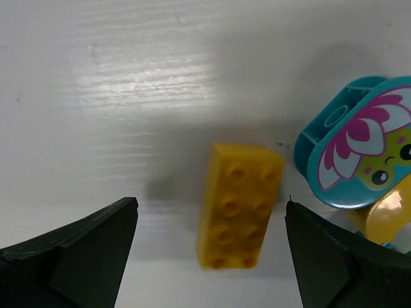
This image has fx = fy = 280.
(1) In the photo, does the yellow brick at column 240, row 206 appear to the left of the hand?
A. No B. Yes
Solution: A.
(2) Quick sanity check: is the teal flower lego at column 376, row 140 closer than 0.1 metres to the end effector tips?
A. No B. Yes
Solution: B.
